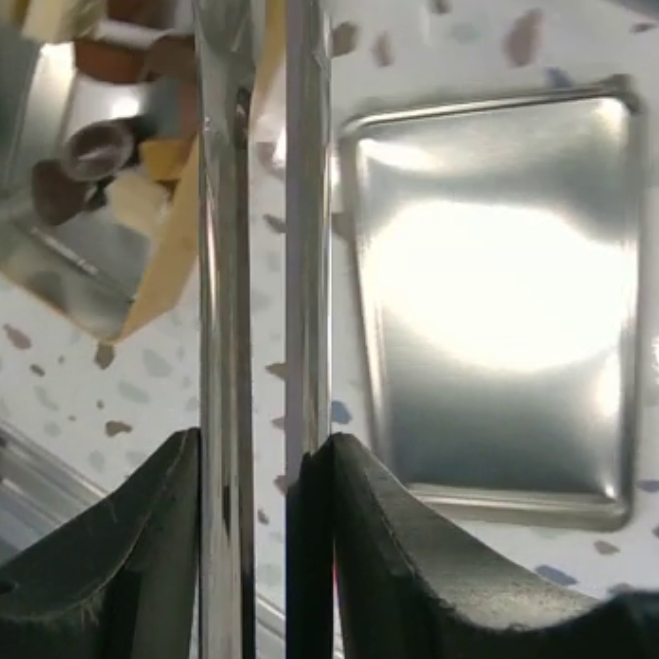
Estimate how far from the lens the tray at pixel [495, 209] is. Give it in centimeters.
31.0 centimetres

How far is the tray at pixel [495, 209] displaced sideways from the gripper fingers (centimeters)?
9.4 centimetres to the right

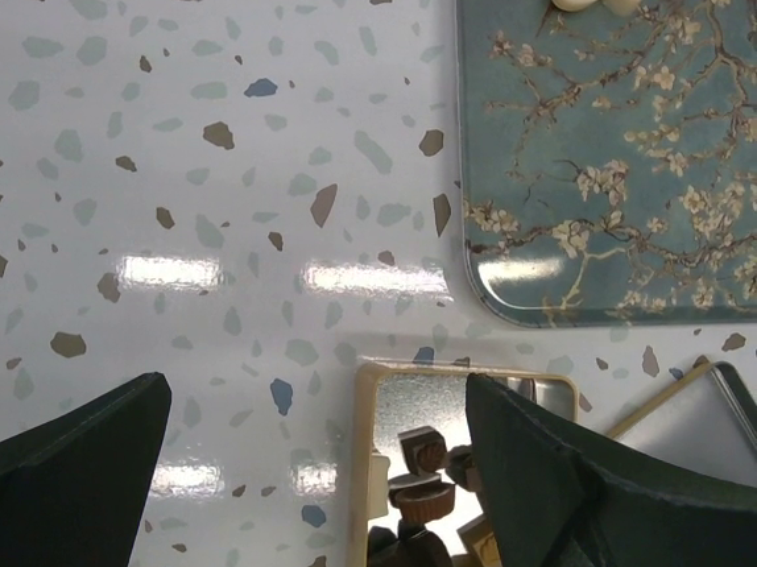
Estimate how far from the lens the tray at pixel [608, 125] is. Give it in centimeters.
33.4 centimetres

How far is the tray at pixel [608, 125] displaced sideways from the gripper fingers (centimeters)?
18.4 centimetres to the right

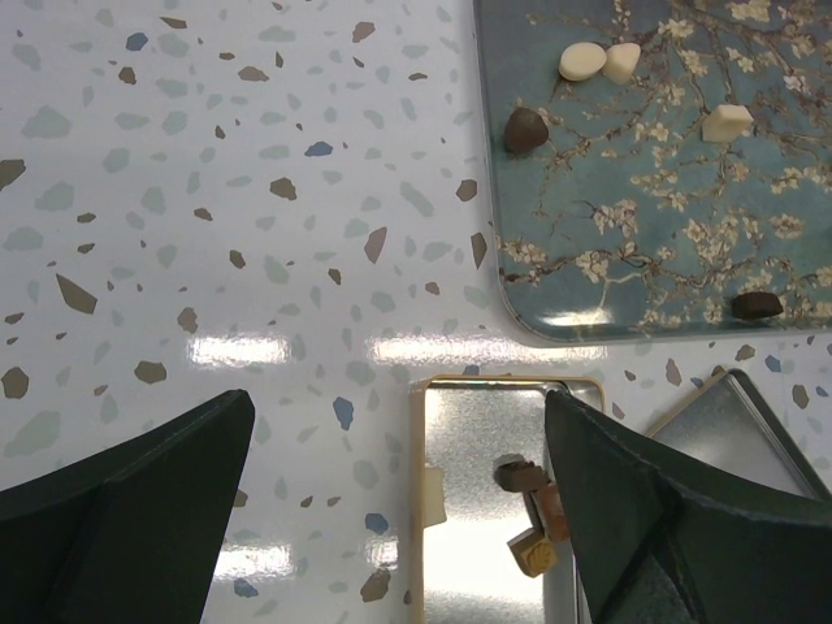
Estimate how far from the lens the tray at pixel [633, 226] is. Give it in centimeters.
38.4 centimetres

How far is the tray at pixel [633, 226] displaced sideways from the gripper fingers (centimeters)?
16.9 centimetres to the right

